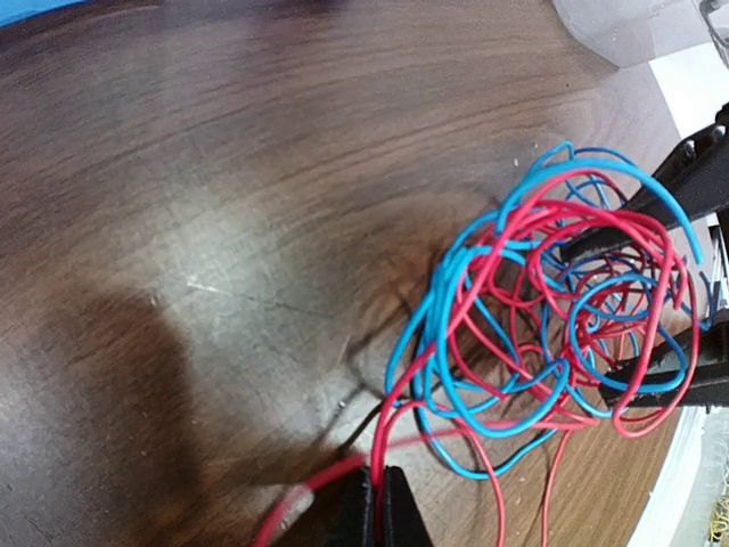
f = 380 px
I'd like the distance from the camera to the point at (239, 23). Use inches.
around 3.5 in

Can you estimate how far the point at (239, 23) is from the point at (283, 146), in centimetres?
around 4.3 cm

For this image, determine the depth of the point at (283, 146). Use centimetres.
around 9.4 cm

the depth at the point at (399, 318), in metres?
around 0.107 m

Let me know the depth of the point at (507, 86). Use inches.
around 6.0 in

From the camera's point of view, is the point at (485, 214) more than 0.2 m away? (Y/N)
N

